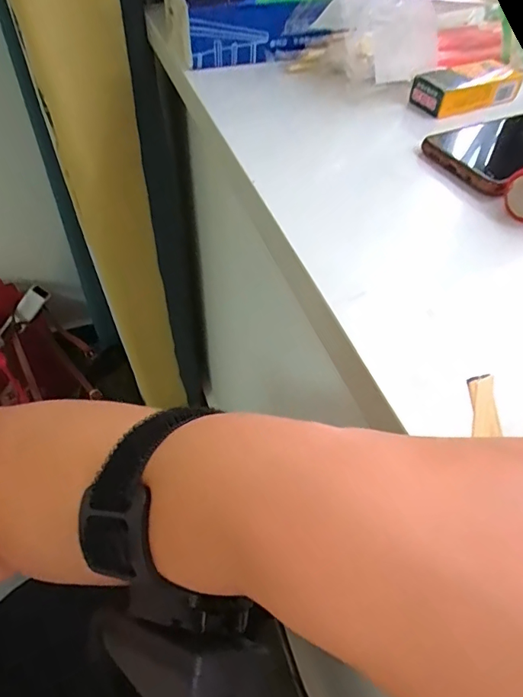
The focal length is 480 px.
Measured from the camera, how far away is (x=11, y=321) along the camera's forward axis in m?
0.962

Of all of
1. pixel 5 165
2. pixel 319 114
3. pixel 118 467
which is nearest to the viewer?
pixel 118 467

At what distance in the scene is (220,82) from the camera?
456 mm

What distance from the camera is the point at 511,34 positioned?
0.445m

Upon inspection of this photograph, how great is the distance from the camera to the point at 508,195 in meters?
0.320

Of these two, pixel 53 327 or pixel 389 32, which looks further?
pixel 53 327

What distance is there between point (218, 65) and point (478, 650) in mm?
494

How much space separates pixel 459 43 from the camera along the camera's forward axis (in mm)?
476

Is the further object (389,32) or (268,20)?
(268,20)

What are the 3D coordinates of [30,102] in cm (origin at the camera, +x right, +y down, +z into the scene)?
(-38.4, -40.7, 78.6)

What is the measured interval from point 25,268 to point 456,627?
1210 mm

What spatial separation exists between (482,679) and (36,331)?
3.374ft

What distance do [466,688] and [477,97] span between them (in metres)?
0.450

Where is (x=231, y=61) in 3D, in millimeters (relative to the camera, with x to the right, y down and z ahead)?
(-29, -276, 460)

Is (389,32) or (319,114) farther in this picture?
(319,114)

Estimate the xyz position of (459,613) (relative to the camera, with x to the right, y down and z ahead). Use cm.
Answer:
(4.3, 5.7, 10.5)

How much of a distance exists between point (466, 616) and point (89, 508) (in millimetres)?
123

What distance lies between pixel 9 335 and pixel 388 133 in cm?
83.5

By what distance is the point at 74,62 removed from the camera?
2.532ft

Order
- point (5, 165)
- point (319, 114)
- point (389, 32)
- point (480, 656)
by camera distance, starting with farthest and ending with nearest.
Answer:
point (5, 165), point (319, 114), point (389, 32), point (480, 656)

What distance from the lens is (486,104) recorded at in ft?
1.399

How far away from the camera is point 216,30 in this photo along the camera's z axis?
438 mm

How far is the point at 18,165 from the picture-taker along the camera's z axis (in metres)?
0.995
